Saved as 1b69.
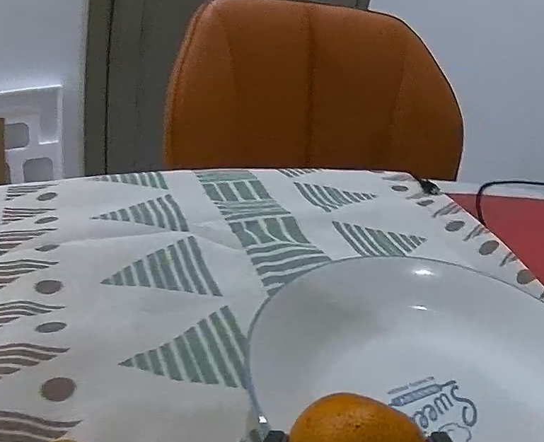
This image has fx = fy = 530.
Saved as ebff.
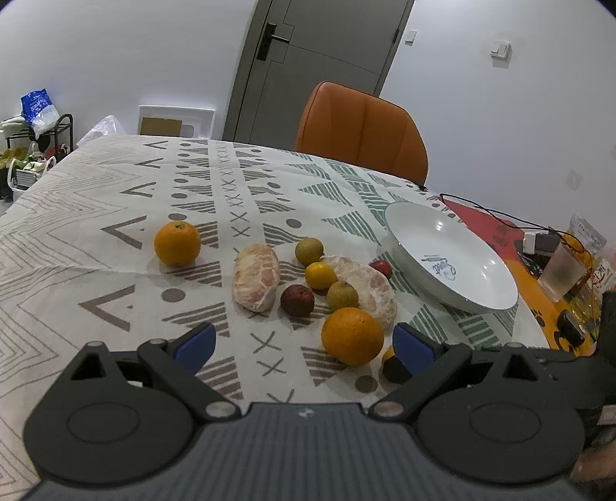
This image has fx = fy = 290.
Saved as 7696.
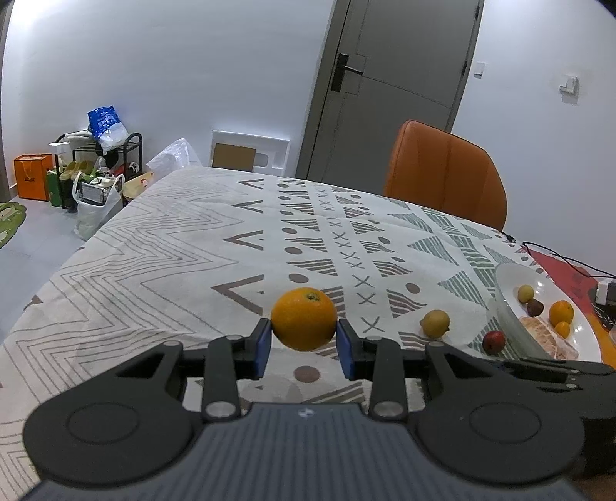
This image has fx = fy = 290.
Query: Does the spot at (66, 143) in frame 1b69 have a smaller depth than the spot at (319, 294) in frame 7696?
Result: nope
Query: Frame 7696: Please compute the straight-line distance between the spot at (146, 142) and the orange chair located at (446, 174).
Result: 1.646m
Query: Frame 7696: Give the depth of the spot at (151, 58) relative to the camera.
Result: 1.181m
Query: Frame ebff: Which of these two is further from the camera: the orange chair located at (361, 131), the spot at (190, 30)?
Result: the spot at (190, 30)
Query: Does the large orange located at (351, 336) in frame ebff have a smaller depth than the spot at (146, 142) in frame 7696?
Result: yep
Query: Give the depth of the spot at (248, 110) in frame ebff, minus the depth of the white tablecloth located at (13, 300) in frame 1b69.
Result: 1.187m
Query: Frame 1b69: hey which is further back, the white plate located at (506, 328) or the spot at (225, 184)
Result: the spot at (225, 184)
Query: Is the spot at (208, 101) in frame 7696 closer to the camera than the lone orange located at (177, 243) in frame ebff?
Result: nope
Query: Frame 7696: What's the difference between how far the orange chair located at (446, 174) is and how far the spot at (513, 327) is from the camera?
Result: 0.531m
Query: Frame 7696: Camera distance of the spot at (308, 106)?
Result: 1.455m
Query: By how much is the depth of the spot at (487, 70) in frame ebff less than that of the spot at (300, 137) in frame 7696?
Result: 0.729m
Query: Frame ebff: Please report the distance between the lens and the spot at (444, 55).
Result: 1.050m
